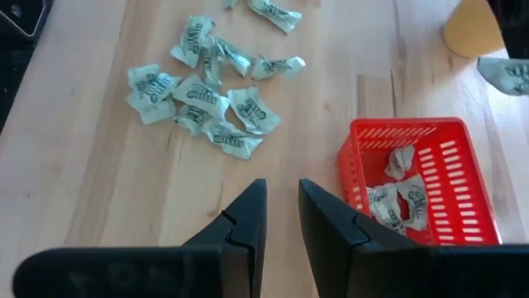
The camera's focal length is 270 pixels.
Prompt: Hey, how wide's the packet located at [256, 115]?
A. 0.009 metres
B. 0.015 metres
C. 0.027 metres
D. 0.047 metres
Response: C

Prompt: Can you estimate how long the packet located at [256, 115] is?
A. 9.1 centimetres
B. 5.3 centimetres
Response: B

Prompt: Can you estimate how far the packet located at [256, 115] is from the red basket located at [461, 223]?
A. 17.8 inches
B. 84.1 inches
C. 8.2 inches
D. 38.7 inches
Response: C

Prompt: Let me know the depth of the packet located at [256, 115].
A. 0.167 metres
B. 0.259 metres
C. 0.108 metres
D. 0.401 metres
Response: B

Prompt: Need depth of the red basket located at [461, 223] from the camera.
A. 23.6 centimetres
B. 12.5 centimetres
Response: A

